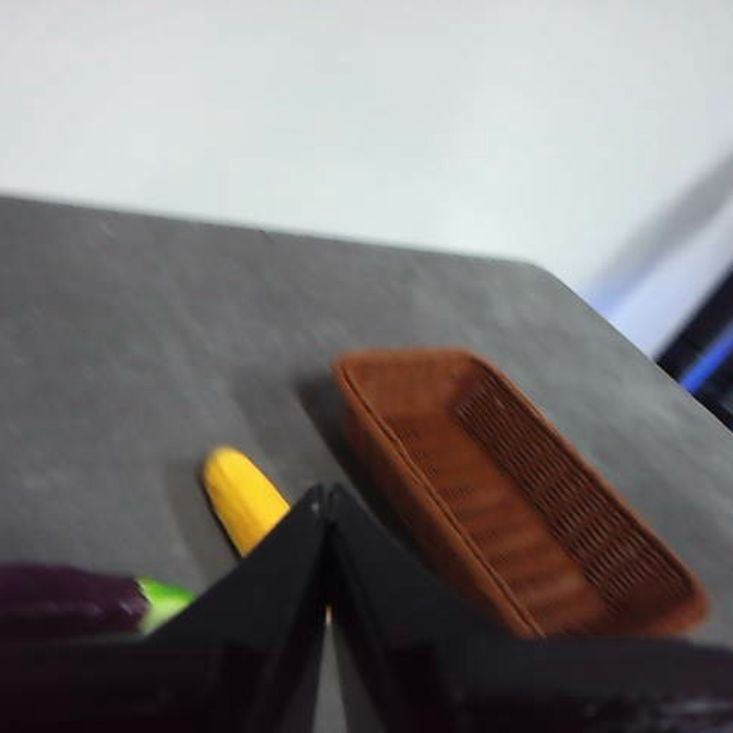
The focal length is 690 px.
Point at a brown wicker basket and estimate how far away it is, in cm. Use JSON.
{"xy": [509, 515], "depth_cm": 57.8}
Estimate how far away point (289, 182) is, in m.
0.80
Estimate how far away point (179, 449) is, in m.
0.50
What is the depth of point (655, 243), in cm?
126.8
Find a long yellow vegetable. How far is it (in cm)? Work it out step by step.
Location: (248, 503)
Edges: (216, 513), (264, 475)
Span in pixels = sqrt((264 - 216)**2 + (513 - 475)**2) = 61 px
Physical span ~ 3.9 cm
Depth = focal length * physical span / span in pixels = 690 * 3.9 / 61 = 44.1 cm
